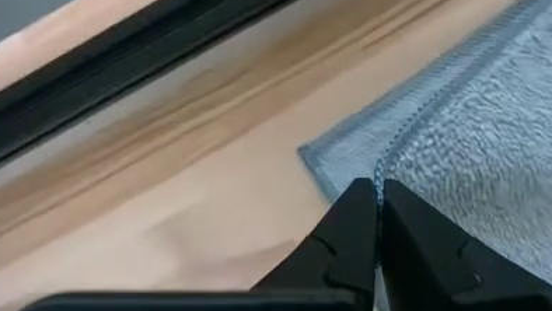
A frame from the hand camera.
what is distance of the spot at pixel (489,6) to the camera 15.7 cm
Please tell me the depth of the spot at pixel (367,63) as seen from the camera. 16.8 cm
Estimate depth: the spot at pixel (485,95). 15.8 cm
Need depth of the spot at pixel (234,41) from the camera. 17.6 cm
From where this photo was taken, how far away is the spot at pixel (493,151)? 15.9 cm
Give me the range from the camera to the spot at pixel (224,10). 16.1 cm
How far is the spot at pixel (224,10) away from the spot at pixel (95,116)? 7.0 cm
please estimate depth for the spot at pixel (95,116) 19.0 cm
